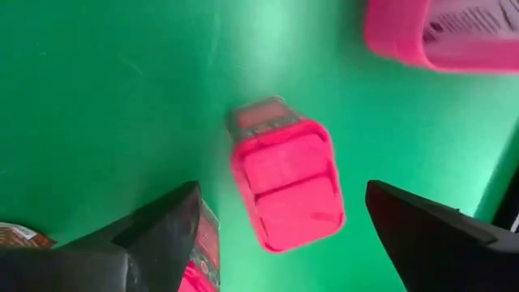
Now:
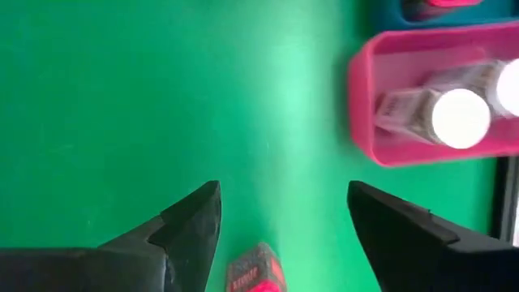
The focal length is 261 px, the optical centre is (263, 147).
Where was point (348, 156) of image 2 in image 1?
[335, 64]
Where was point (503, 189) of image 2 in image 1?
out of view
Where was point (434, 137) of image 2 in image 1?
out of view
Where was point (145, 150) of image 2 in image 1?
out of view
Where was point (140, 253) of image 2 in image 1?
on the gripper
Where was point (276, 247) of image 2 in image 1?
[203, 198]
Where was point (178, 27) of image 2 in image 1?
out of view
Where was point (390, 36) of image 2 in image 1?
out of view
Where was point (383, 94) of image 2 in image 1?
out of view
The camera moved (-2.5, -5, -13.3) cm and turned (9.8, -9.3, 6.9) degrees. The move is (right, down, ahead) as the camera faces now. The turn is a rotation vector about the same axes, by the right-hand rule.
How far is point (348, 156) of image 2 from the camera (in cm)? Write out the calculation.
In image 1: (335, 64)
Lens distortion: small
Corrected for the turn = (335, 64) rotated by (-9.8, 9.3, -6.9) degrees = (371, 97)
Shift in y = 97 − 156 = -59 px
Pixels from centre = 97 − 147 = -50 px
Depth = (focal length × move down − pixels from centre × move ahead) ÷ shift = (261 × (-5) − (-50) × (-13.3)) ÷ (-59) = (-1305 − 665) ÷ (-59) = -1970 ÷ (-59) = 33.4 cm
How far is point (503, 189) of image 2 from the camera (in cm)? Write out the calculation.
In image 1: out of view, so can't triangulate
Estimated depth ≈ 34.6 cm
